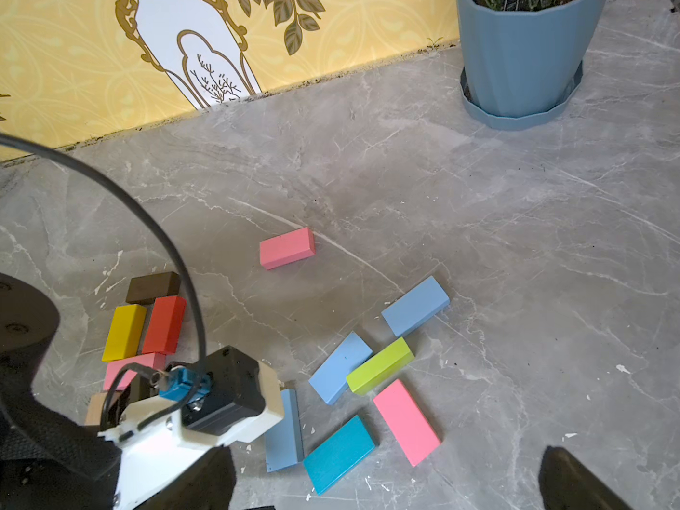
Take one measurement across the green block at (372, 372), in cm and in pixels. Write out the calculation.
Physical size ~ 6.0 cm
Endpoints: (350, 388), (408, 347)
Size in pixels = sqrt((408 - 350)**2 + (388 - 347)**2) = 71 px
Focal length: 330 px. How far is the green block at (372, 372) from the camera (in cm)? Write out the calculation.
Distance = focal length * physical size / size in pixels = 330 * 6.0 / 71 = 27.9 cm
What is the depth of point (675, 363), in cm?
26.5
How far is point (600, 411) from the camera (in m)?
0.26
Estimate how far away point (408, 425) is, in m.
0.27
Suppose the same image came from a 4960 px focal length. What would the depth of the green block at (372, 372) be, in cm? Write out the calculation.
Distance = focal length * physical size / size in pixels = 4960 * 6.0 / 71 = 419.2 cm
